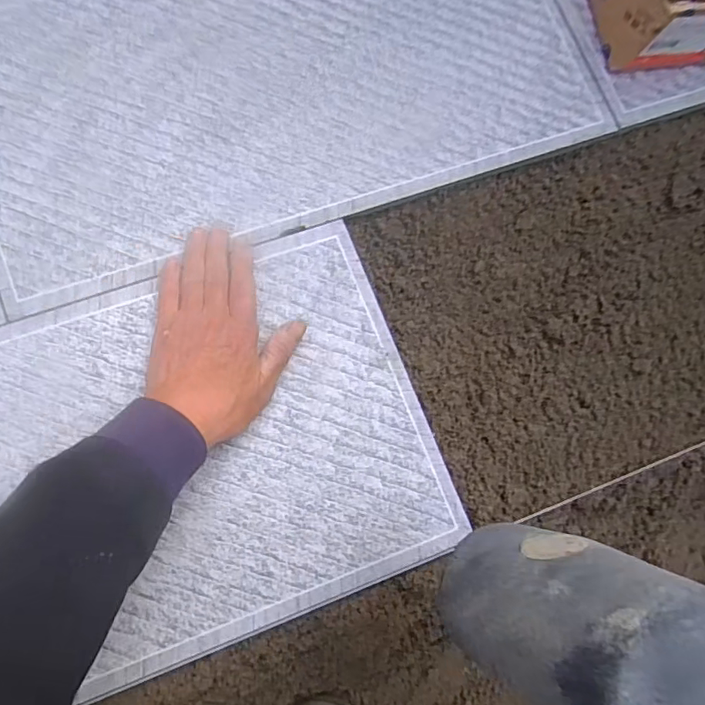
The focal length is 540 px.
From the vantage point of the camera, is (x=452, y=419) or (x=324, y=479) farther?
(x=452, y=419)

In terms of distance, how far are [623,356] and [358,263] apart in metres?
0.257

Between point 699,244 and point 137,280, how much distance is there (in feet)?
1.743

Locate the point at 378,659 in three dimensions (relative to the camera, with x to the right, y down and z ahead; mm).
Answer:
(21, 268, 449)

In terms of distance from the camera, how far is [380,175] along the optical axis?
0.530m

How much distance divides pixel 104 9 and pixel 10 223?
224 mm

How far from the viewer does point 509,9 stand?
0.617 meters

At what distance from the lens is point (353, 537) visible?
43.1 centimetres

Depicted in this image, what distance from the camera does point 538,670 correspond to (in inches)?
9.34

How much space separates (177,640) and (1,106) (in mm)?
478

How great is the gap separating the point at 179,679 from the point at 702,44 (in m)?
0.742

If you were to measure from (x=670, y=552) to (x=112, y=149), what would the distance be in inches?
26.64

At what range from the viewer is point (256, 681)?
0.414m

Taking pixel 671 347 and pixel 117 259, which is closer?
pixel 117 259

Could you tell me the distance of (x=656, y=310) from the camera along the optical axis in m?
0.567

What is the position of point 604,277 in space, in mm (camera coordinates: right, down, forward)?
(228, -63, 565)

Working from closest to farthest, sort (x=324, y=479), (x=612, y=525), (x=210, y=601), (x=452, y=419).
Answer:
1. (x=210, y=601)
2. (x=324, y=479)
3. (x=452, y=419)
4. (x=612, y=525)

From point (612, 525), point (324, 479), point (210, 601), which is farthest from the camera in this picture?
point (612, 525)

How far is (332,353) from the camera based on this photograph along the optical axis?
47.1 cm

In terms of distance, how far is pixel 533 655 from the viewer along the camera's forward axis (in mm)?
241

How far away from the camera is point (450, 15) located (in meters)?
0.599

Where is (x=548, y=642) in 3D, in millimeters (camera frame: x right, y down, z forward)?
(83, 128, 237)
